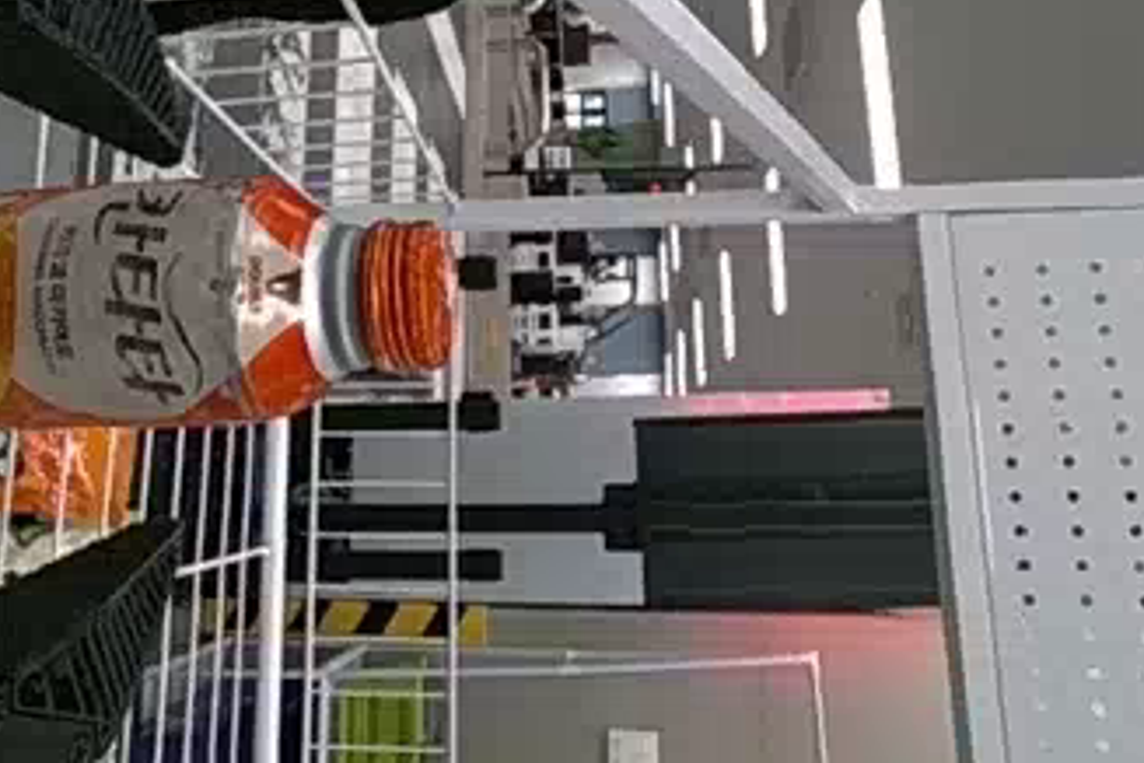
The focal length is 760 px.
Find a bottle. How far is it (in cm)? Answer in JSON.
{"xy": [138, 302], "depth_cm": 16.9}
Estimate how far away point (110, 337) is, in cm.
17.1
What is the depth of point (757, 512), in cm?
125.0
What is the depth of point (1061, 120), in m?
2.574
